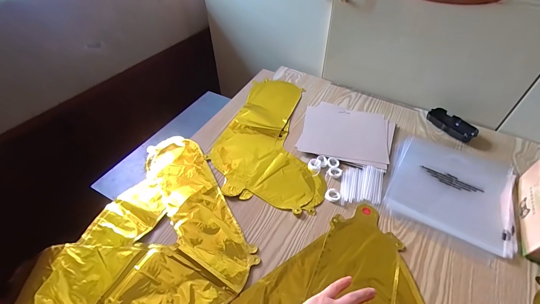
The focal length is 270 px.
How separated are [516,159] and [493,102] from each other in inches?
5.68

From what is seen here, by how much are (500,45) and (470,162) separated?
263 mm

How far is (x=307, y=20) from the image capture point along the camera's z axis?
100.3 centimetres

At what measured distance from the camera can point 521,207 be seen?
506mm

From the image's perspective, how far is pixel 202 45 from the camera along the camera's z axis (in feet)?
3.62

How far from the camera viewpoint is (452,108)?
717mm

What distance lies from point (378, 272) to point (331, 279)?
79 mm

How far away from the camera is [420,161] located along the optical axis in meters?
0.59

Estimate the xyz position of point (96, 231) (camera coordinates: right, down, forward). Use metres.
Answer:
(-0.314, 0.144, 0.489)

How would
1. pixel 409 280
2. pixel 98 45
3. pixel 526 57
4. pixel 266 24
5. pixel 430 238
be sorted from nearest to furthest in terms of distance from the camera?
pixel 409 280 < pixel 430 238 < pixel 526 57 < pixel 98 45 < pixel 266 24

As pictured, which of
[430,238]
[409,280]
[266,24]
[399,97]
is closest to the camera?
[409,280]

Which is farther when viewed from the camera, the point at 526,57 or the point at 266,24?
the point at 266,24

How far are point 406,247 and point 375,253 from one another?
57mm

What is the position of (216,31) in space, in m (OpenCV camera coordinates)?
(-0.209, -0.471, 1.065)

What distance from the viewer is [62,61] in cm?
79.4

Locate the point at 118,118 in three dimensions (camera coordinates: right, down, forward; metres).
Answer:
(-0.585, -0.129, 1.051)

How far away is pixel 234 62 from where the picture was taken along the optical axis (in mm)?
1169

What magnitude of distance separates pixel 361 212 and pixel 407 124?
11.92 inches

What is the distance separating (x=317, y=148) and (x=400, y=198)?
0.20 metres

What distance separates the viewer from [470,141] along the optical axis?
635 millimetres

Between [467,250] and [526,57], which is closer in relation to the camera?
[467,250]

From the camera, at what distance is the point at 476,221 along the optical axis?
495mm

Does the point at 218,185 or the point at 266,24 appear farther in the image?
the point at 266,24
